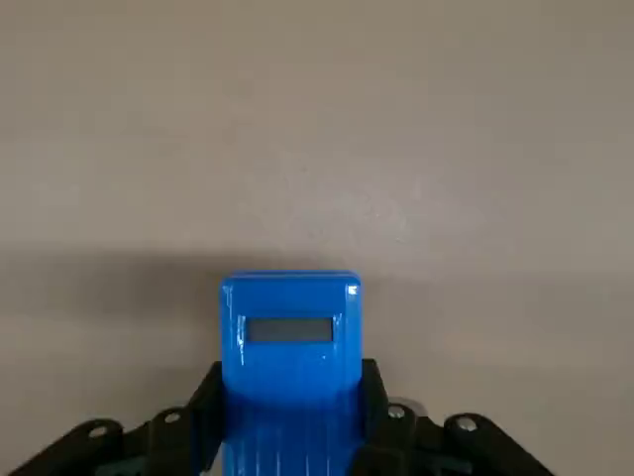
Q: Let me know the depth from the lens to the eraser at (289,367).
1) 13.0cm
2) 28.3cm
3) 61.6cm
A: 1
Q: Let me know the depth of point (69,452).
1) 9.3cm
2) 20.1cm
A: 1
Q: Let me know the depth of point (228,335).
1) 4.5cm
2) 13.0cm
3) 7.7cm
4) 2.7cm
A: 2
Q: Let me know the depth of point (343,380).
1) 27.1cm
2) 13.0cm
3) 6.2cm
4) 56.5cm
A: 2
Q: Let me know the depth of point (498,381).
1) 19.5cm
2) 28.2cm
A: 1
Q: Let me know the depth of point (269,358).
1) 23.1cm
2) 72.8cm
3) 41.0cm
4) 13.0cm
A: 4
